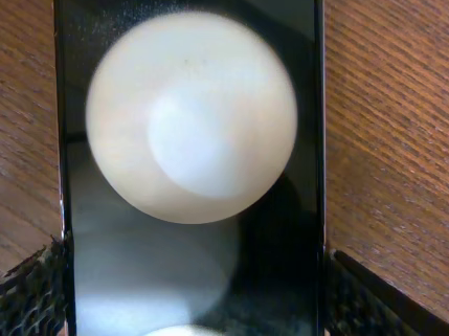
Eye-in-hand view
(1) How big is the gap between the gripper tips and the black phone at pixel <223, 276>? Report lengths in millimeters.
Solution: The black phone at pixel <223, 276> lies roughly 11 millimeters from the fingertips.
